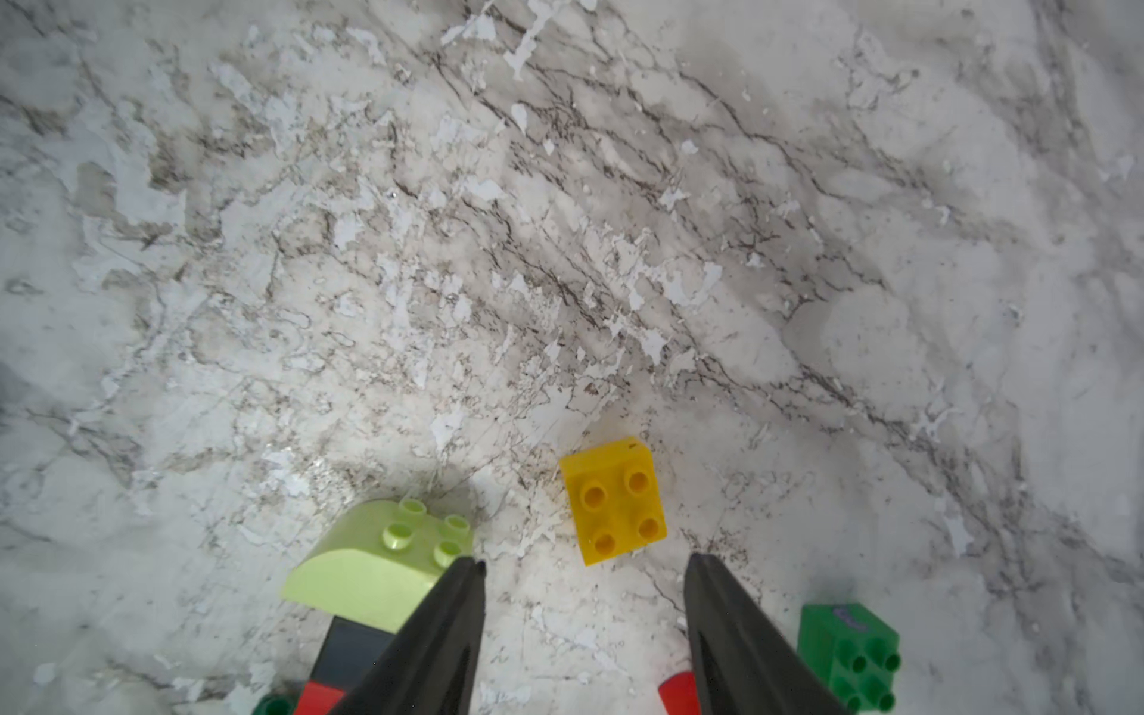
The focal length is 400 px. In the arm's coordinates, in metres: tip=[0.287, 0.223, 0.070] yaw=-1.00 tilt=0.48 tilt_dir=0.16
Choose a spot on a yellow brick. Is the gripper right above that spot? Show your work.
Yellow brick: at (609, 475)
Going straight down, the gripper lands at: (544, 490)
Gap right in the picture ≈ 0.021 m
Gap up in the picture ≈ 0.010 m
Picture right, in the arm's axes = (cos(yaw), sin(yaw)) = (cos(-1.00), sin(-1.00)) = (0.540, -0.841)
Picture up, in the arm's axes = (-sin(yaw), cos(yaw)) = (0.841, 0.540)
Move = gap right × picture right + gap up × picture up = 0.021 × (0.540, -0.841) + 0.010 × (0.841, 0.540) = (0.020, -0.012) m
New position = tip + move = (0.287, 0.223) + (0.020, -0.012) = (0.307, 0.211) m
Distance to move = √(0.020² + (-0.012)²) = 0.023 m
Lined up (within 0.02 m)? 0.023 ≥ 0.02, so no
